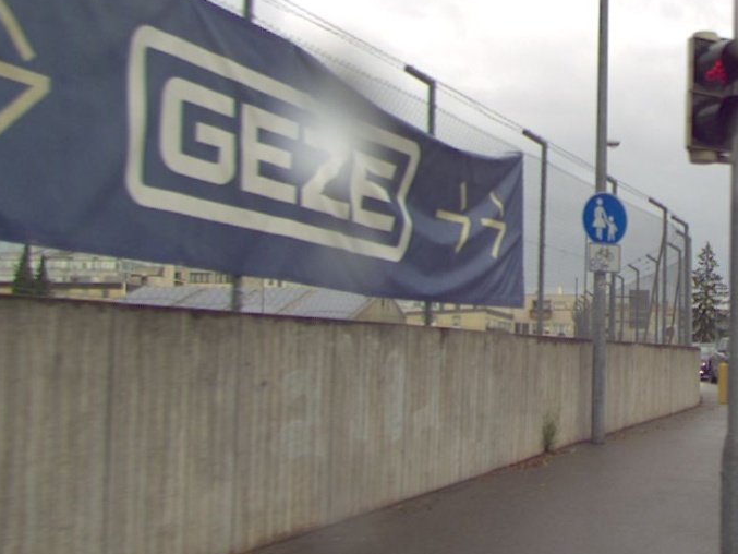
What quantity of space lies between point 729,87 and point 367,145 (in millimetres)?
3343

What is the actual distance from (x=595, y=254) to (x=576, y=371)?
1255 mm

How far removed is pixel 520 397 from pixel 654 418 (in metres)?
4.61

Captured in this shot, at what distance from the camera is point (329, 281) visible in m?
7.56

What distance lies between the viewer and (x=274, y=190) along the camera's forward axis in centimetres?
706

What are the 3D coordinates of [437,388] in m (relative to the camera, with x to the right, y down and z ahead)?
(0.56, 0.85, 8.66)

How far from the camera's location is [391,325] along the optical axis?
316 inches

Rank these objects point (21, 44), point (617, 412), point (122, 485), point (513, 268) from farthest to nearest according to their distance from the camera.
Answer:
point (617, 412) > point (513, 268) > point (122, 485) > point (21, 44)

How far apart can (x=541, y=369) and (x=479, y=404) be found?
1.46 meters

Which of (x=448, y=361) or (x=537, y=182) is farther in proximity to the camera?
(x=537, y=182)

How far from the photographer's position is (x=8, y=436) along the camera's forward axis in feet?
16.9

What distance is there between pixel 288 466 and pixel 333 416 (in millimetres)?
556

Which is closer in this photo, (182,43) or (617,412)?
(182,43)

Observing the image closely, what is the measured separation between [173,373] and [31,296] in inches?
39.7

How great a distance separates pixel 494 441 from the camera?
959 cm

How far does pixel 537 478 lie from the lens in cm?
910

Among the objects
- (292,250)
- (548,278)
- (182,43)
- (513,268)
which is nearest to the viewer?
(182,43)

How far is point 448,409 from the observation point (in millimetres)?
8827

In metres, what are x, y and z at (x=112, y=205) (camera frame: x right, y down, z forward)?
(-1.26, -0.34, 5.87)

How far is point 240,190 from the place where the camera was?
6.75 metres

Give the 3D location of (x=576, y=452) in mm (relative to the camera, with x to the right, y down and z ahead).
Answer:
(2070, 1695, 10666)

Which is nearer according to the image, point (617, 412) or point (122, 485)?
point (122, 485)

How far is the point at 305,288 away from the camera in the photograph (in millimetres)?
7119
